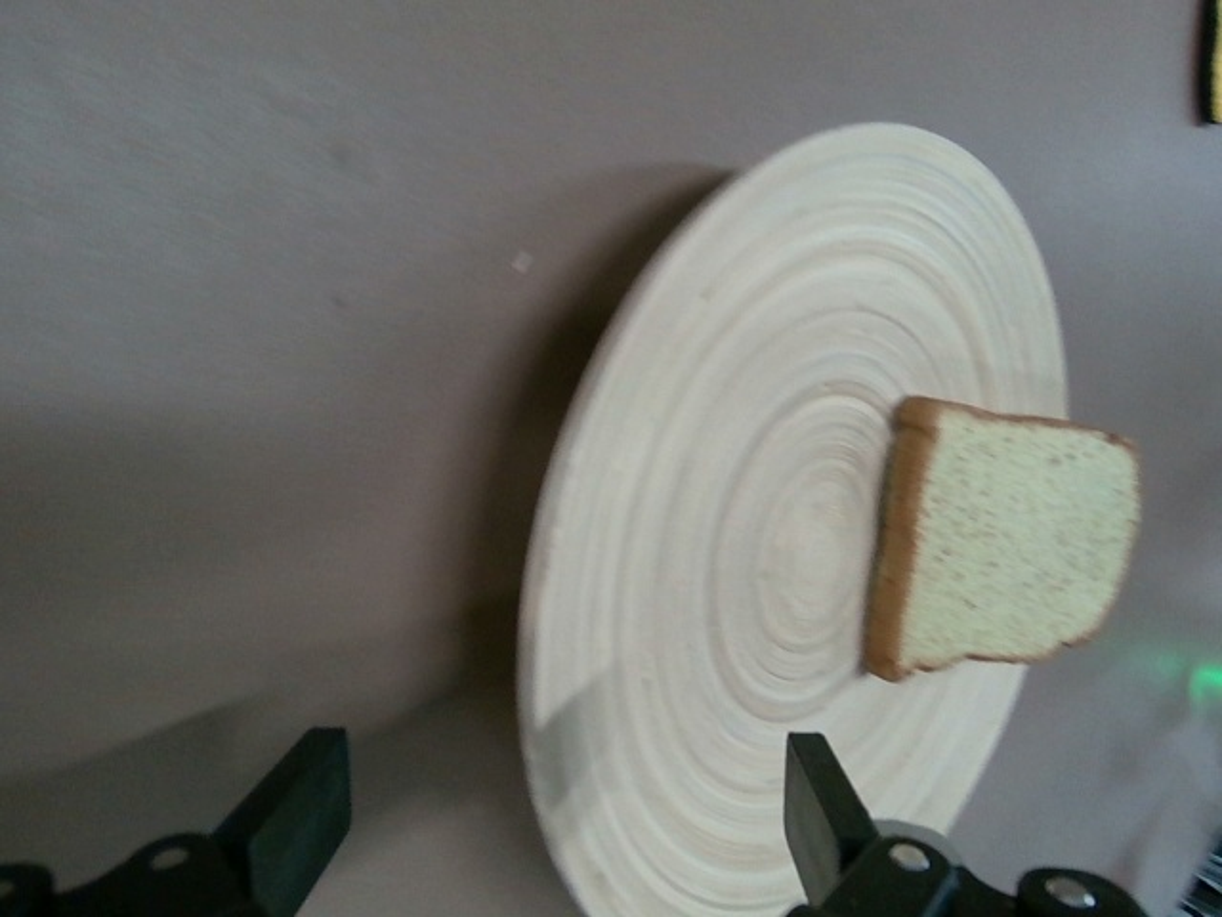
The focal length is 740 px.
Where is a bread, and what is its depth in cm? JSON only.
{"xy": [1012, 511], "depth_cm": 31.1}
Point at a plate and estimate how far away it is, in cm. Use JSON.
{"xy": [863, 272], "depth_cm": 25.7}
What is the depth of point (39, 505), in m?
0.138
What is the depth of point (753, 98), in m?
0.243
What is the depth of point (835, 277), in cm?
24.8
